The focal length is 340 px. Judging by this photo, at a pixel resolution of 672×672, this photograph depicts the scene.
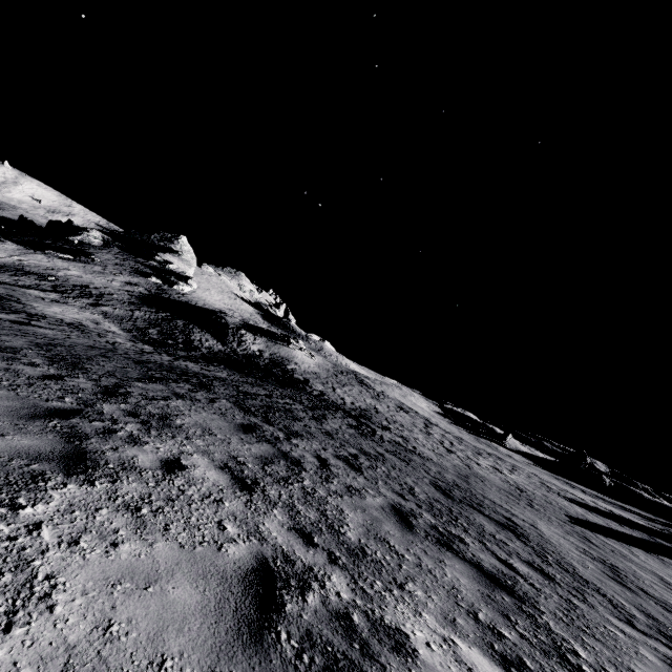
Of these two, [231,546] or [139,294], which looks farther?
[139,294]

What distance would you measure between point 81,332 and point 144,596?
17.1m

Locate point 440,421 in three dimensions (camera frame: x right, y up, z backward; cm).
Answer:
(1471, -1205, -4731)

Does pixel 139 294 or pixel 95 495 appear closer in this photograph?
pixel 95 495

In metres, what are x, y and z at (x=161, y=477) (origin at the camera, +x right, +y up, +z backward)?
(-2.12, -1.71, -4.07)

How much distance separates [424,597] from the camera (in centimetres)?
382

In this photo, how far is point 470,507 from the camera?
9.05 metres

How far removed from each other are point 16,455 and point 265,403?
10026 mm

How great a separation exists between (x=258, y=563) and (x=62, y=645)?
1.69 m

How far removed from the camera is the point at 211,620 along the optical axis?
2258mm

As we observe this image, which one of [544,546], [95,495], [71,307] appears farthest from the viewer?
[71,307]

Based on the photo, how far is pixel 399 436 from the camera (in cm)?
1814

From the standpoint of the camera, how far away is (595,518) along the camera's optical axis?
17625mm

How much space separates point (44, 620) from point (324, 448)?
7726mm

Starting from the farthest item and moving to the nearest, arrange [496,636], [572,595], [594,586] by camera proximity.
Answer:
[594,586], [572,595], [496,636]

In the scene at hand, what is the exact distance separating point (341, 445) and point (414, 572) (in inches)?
245

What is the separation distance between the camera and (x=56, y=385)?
624 cm

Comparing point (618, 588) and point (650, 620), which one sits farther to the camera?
point (618, 588)

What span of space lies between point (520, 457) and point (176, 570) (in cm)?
5937

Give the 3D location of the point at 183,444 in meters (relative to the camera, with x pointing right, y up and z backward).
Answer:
(-2.56, -1.82, -5.63)

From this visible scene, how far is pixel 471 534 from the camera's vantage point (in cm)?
684

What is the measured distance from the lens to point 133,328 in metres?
27.2

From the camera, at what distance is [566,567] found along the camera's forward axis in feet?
23.5
